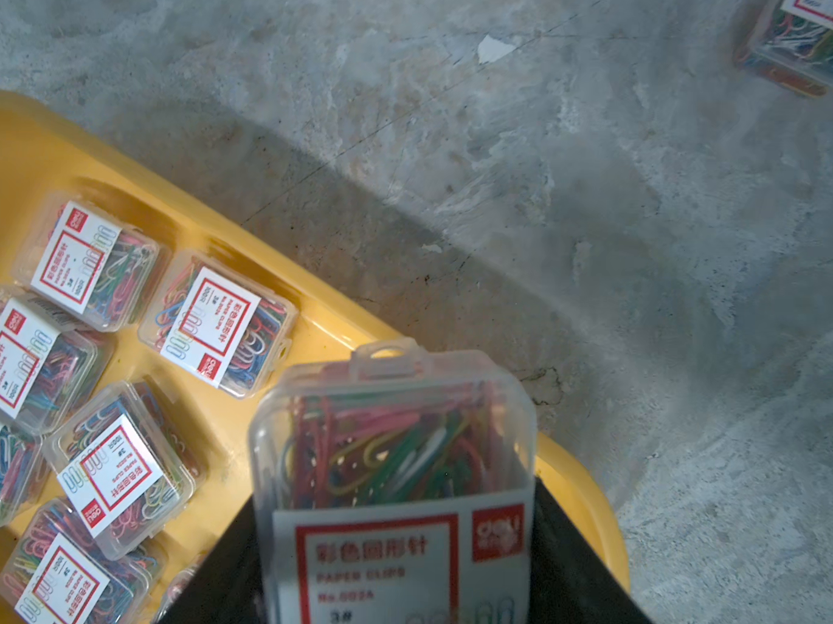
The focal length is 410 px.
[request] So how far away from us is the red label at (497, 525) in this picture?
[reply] 8.0 centimetres.
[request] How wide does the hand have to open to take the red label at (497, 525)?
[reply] 1.0 centimetres.
